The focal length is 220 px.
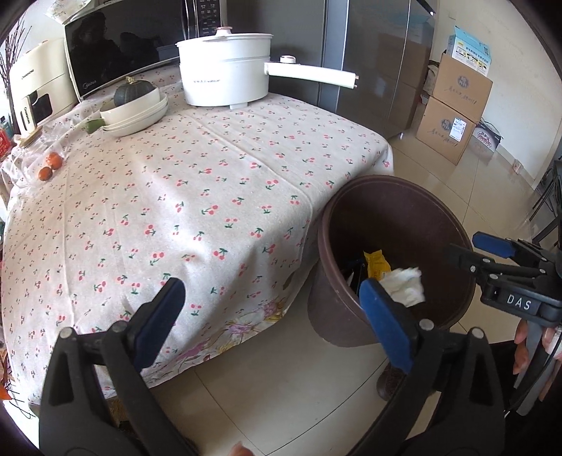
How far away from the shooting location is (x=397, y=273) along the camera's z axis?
0.245 m

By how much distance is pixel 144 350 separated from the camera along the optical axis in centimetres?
6.1

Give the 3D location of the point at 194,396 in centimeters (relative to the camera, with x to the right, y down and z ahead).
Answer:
(-16.5, 37.7, 32.5)

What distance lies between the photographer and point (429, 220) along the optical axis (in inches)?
12.23

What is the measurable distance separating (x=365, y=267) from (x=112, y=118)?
62.1cm

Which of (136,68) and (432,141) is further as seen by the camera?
(432,141)

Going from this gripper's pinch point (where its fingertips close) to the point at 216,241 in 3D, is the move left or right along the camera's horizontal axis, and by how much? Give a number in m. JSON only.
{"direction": "left", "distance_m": 0.051}

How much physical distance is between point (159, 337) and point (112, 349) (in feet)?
0.085

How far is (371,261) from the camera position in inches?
16.27

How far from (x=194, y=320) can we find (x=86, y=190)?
295 mm

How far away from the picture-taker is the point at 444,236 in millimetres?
285

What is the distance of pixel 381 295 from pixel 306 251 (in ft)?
0.722

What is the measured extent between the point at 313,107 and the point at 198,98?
26.4 centimetres

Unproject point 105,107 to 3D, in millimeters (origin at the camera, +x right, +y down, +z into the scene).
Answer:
(-392, -268, 344)

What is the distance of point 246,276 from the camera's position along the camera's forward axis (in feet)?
0.712

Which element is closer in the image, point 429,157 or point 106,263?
point 106,263

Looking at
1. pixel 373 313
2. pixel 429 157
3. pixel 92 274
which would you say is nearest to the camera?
pixel 373 313

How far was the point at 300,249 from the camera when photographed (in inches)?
11.21

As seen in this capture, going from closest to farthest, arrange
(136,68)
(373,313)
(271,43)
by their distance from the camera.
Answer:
1. (373,313)
2. (136,68)
3. (271,43)

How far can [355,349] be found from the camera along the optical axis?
15.76 inches

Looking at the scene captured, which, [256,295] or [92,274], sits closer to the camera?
[92,274]

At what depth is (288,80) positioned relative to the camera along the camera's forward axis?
60.1 cm

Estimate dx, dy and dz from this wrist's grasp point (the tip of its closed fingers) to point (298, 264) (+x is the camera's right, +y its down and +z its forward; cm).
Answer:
(4.0, 3.0, 18.3)

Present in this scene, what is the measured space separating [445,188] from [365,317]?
0.946m

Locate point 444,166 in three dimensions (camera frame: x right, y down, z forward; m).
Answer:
(0.941, -0.293, 0.872)

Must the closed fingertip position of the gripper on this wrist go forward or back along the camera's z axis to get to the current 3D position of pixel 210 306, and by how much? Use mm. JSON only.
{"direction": "forward", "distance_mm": 57}

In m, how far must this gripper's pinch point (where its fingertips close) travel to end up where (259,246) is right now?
0.078
